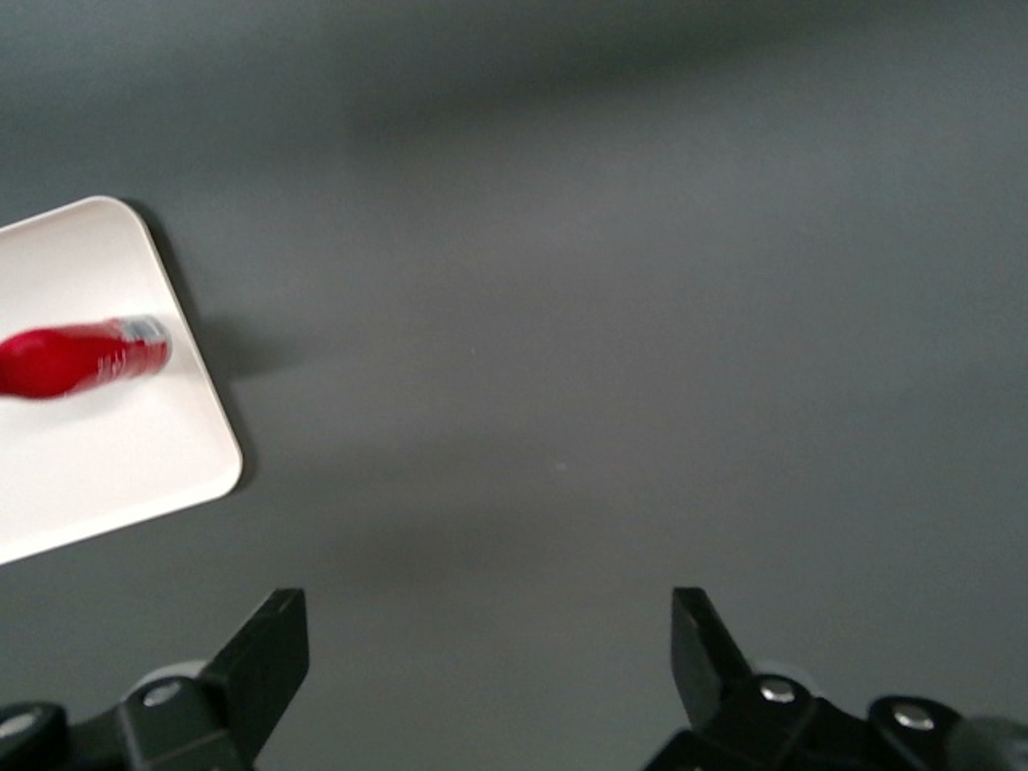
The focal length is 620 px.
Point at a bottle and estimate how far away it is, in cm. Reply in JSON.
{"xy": [48, 362], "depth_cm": 40.4}
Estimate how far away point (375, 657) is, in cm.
58.1
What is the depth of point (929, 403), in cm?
53.3
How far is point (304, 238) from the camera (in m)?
0.509
